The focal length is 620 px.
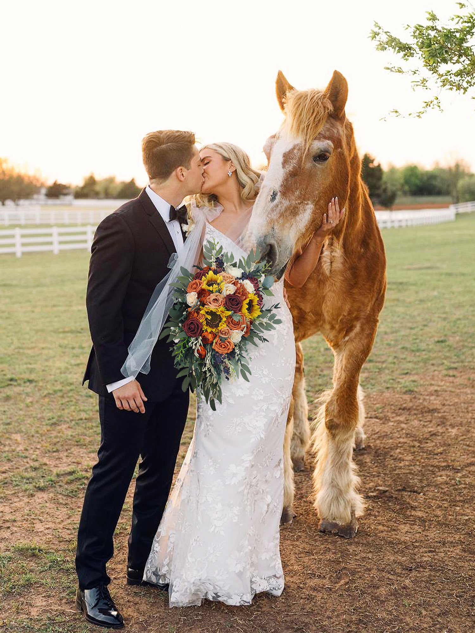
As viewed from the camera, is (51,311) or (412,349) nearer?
(412,349)

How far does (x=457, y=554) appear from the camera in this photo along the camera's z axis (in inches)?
145

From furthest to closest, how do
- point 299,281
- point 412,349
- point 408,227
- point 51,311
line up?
point 408,227 → point 51,311 → point 412,349 → point 299,281

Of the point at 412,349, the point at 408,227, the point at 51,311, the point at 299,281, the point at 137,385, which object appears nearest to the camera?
the point at 137,385

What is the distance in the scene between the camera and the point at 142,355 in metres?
2.93

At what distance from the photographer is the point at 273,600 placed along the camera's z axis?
3256 millimetres

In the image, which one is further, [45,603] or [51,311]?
[51,311]

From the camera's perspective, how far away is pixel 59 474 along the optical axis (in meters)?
4.85

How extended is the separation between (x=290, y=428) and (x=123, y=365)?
1857mm

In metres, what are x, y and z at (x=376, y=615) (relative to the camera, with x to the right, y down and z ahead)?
(0.70, 1.51, 3.11)

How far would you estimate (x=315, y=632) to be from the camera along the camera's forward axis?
2.97m

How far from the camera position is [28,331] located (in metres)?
10.4

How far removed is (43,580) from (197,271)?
1.91 meters

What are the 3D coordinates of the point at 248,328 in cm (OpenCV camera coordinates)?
(6, 6, 304)

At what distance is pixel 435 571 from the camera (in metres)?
3.51

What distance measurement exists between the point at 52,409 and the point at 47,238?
71.0 feet

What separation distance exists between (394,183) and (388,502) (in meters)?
69.7

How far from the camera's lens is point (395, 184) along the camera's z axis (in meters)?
70.1

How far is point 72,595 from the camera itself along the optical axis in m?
3.26

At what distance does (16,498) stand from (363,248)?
3059mm

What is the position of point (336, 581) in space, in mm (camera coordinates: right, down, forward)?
(550, 1473, 3426)

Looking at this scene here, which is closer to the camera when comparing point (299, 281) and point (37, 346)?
point (299, 281)

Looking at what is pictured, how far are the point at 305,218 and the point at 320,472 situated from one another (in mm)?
1974
